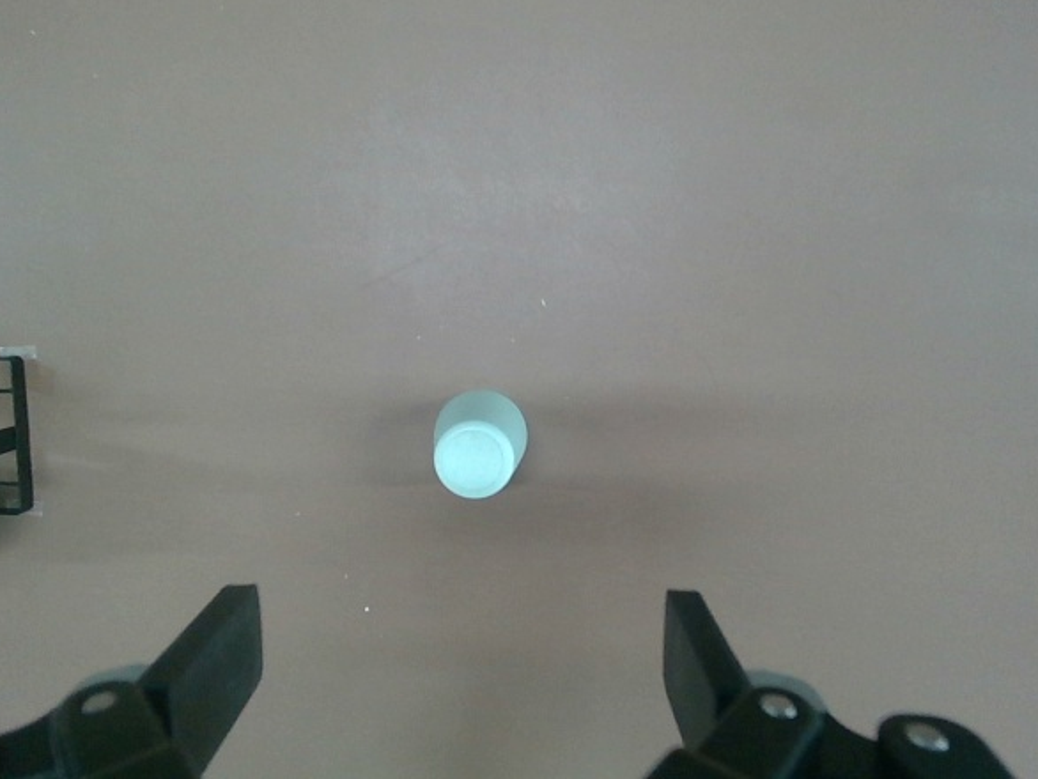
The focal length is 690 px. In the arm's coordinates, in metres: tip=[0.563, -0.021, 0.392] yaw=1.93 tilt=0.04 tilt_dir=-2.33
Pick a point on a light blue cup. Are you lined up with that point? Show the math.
Light blue cup: at (480, 425)
Where the gripper would land: (505, 391)
Gap right in the picture ≈ -0.016 m
Gap up in the picture ≈ -0.013 m
Picture right, in the arm's axes = (cos(yaw), sin(yaw)) = (cos(1.93), sin(1.93)) = (-0.352, 0.936)
Picture up, in the arm's axes = (-sin(yaw), cos(yaw)) = (-0.936, -0.352)
Move = gap right × picture right + gap up × picture up = -0.016 × (-0.352, 0.936) + (-0.013) × (-0.936, -0.352) = (0.018, -0.010) m
Target = tip + move = (0.563, -0.021) + (0.018, -0.010) = (0.581, -0.031) m
Distance to move = √(0.018² + (-0.010)²) = 0.021 m
Lined up (within 0.02 m)? 0.021 ≥ 0.02, so no
